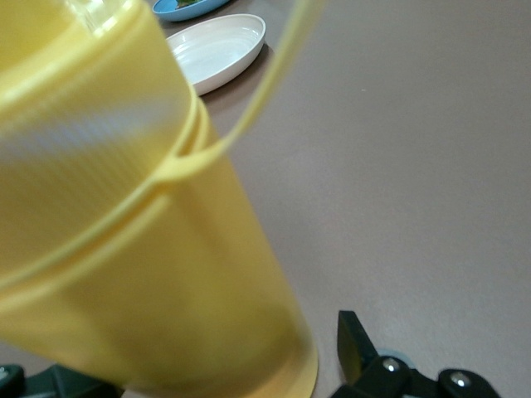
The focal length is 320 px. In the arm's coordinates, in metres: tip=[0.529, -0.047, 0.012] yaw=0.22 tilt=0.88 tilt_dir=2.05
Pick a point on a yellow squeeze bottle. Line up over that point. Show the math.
Yellow squeeze bottle: at (125, 215)
Spot straight below the gripper: (246, 317)
Offset right in the picture ≈ 0.010 m, after correcting for the viewing angle (in raw pixels, the point is left of the landing spot)
Offset up in the picture ≈ -0.018 m, after correcting for the viewing angle (in raw pixels, the point is above the landing spot)
Picture right, in the arm's axes = (cos(yaw), sin(yaw)) = (cos(0.22), sin(0.22)) = (0.976, 0.218)
Picture up, in the arm's axes = (-sin(yaw), cos(yaw)) = (-0.218, 0.976)
Move = offset right · picture right + offset up · picture up = 0.010 · (0.976, 0.218) + (-0.018) · (-0.218, 0.976) = (0.014, -0.015) m
Target = tip + move = (0.529, -0.047) + (0.014, -0.015) = (0.543, -0.062) m
Distance to move = √(0.014² + (-0.015)²) = 0.021 m
Lined up before the move (within 0.02 m)? 0.021 ≥ 0.02, so no
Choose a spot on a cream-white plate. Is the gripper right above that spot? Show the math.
Cream-white plate: at (217, 50)
Spot straight below the gripper: (246, 317)
Offset right in the picture ≈ -0.057 m
Offset up in the picture ≈ 0.386 m
Picture right, in the arm's axes = (cos(yaw), sin(yaw)) = (cos(0.22), sin(0.22)) = (0.976, 0.218)
Picture up, in the arm's axes = (-sin(yaw), cos(yaw)) = (-0.218, 0.976)
Move = offset right · picture right + offset up · picture up = -0.057 · (0.976, 0.218) + 0.386 · (-0.218, 0.976) = (-0.140, 0.364) m
Target = tip + move = (0.529, -0.047) + (-0.140, 0.364) = (0.389, 0.317) m
Distance to move = √((-0.140)² + 0.364²) = 0.390 m
Lined up (within 0.02 m)? 0.390 ≥ 0.02, so no
